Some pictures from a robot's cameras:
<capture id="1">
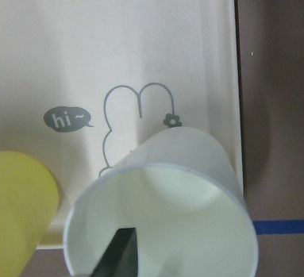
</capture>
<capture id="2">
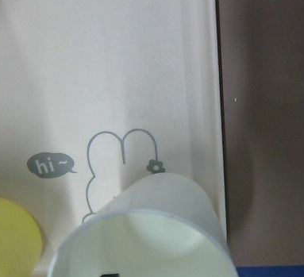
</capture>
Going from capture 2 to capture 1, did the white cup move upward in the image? Yes.
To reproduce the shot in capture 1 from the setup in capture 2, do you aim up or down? Down.
